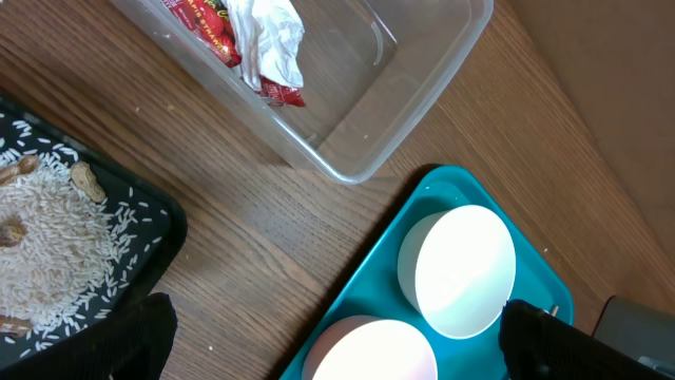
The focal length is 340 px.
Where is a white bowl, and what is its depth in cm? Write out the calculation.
Position in the image: (458, 251)
Opposite edges: (442, 212), (475, 335)
Apparent size = √((475 − 442)² + (335 − 212)²) = 127 px
Actual size ≈ 11.8 cm
Distance = focal length × actual size / apparent size = 340 × 11.8 / 127 = 31.6 cm
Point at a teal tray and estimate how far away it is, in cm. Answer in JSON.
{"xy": [469, 358], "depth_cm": 37.5}
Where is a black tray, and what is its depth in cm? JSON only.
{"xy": [167, 227], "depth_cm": 24.1}
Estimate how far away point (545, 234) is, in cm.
42.8
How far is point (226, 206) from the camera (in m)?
0.26
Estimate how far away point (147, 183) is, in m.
0.24
